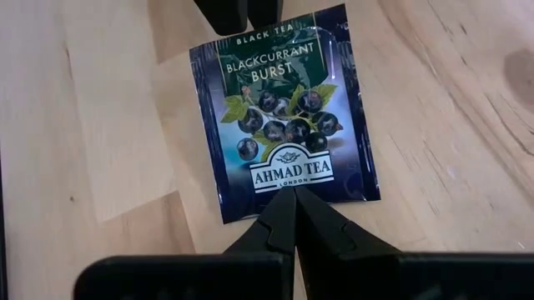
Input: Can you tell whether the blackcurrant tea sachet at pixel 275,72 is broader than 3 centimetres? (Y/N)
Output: Y
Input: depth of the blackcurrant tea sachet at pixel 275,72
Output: roughly 4.2 inches
